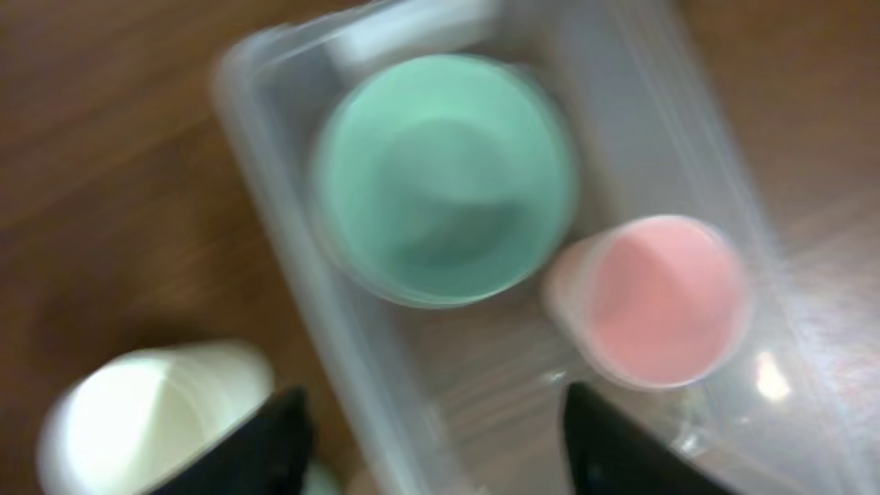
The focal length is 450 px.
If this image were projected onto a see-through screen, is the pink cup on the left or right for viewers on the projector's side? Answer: right
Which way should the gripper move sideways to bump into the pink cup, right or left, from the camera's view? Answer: right
